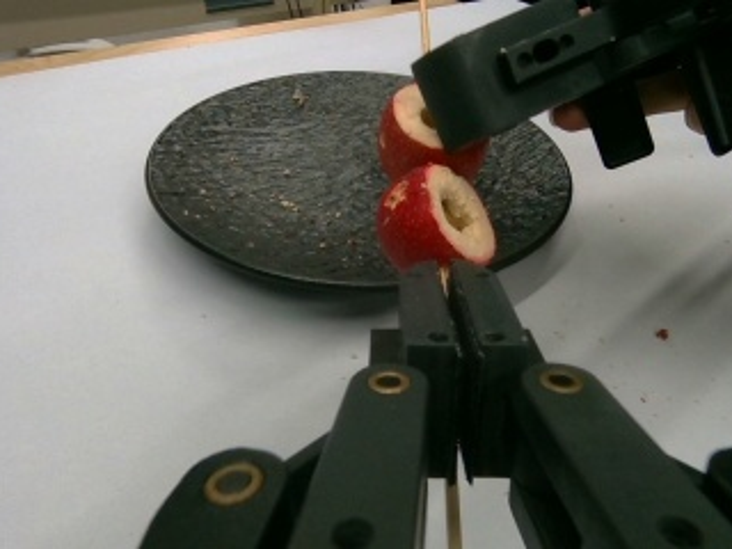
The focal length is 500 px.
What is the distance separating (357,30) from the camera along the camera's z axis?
1.575ft

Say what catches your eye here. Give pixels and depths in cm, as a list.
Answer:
- round black textured plate [250, 172]: 25.1 cm

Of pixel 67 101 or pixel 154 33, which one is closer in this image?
pixel 67 101

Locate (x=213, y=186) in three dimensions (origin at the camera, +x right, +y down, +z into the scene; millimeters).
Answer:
(-70, -41, 234)

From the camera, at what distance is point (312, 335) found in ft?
0.624

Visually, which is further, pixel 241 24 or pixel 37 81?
pixel 241 24

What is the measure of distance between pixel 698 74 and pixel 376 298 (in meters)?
0.132

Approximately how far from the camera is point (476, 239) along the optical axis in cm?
12.6

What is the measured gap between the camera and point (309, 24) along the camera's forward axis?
0.489 metres

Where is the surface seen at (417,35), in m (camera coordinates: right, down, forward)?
(0.050, -0.231, 0.475)

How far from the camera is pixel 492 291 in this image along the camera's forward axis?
9.0 cm

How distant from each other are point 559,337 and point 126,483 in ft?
0.516

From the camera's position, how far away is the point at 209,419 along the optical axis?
16.3 cm

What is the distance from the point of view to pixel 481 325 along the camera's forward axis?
0.260 feet

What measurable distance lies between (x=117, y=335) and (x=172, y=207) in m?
0.056

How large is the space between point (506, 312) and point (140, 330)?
15.3 centimetres

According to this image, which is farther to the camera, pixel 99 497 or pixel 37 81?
pixel 37 81

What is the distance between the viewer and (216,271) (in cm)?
21.6
